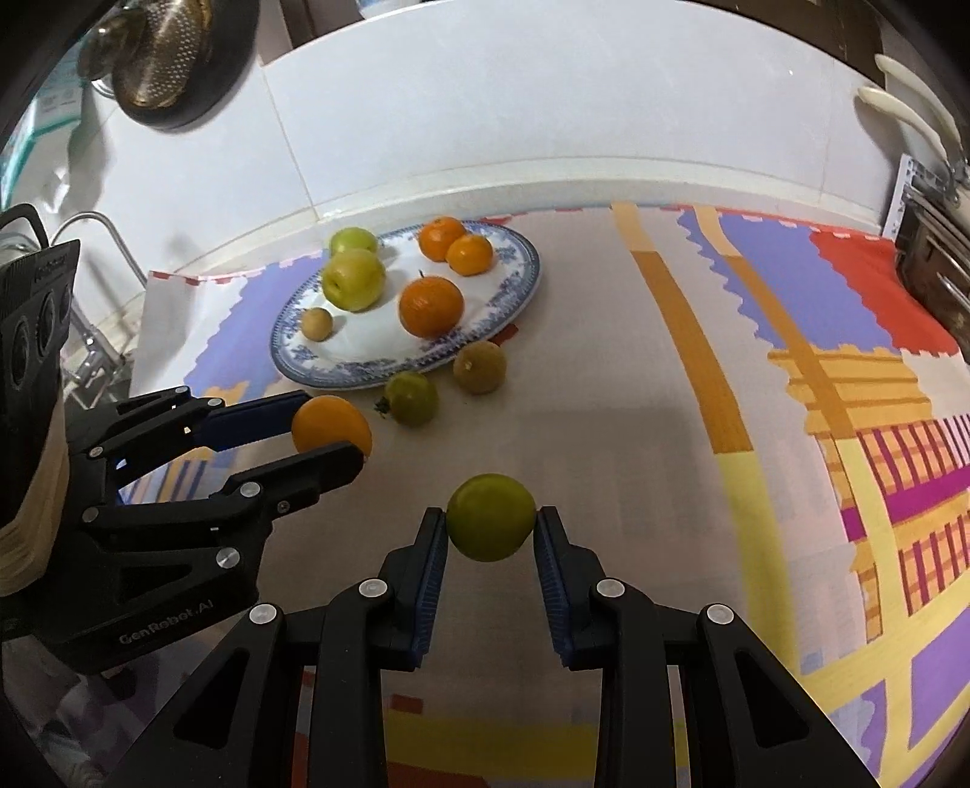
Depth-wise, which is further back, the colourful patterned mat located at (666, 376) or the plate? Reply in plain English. The plate is farther.
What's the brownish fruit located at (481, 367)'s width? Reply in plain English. Close to 0.028 metres.
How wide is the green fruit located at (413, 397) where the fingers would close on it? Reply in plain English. Roughly 0.030 metres.
